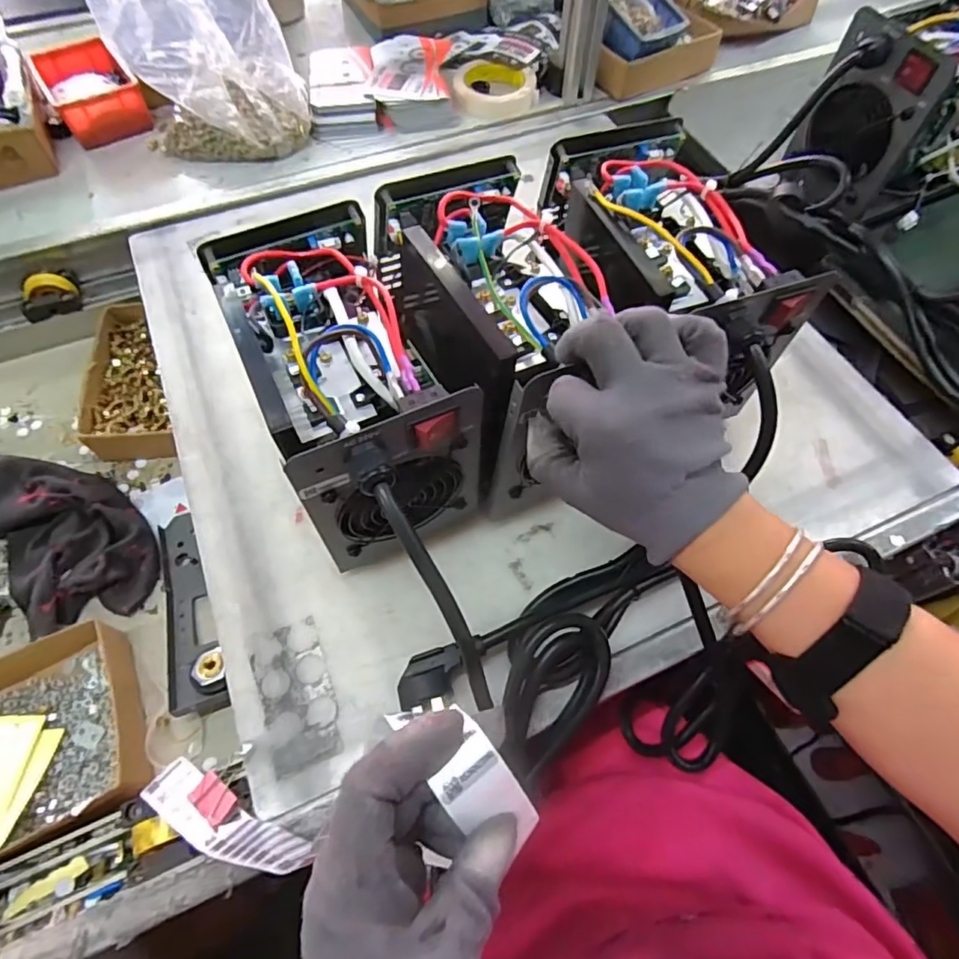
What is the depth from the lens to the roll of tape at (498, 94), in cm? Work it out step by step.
Edge pixels: (450, 90), (538, 90)
Actual size across the view ≈ 11.5 cm
Size in pixels = 538 − 450 = 88 px
Focal length ≈ 550 px
Distance = focal length × actual size / size in pixels = 550 × 11.5 / 88 = 71.9 cm
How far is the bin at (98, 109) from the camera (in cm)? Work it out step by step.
Edge pixels: (70, 43), (115, 142)
Actual size across the view ≈ 13.6 cm
Size in pixels = √((115 − 70)² + (142 − 43)²) = 109 px
Distance = focal length × actual size / size in pixels = 550 × 13.6 / 109 = 68.6 cm
